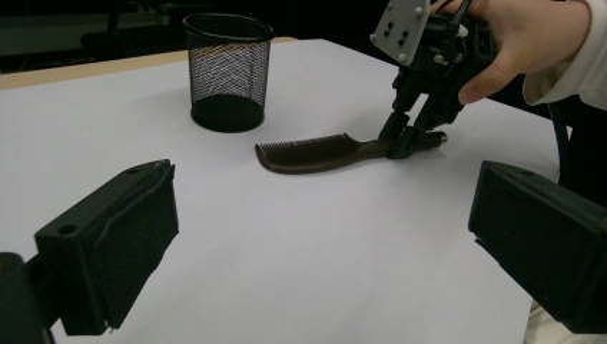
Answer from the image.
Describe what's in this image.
A hand-held gripper holds a dark comb by its handle on a white tabletop, with an empty black mesh cup behind it and the camera's own gripper jaws at the left and right edges.

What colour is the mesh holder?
The mesh holder is black.

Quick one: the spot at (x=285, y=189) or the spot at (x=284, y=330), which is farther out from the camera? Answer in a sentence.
The spot at (x=285, y=189) is the farther one.

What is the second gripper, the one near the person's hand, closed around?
the comb's handle

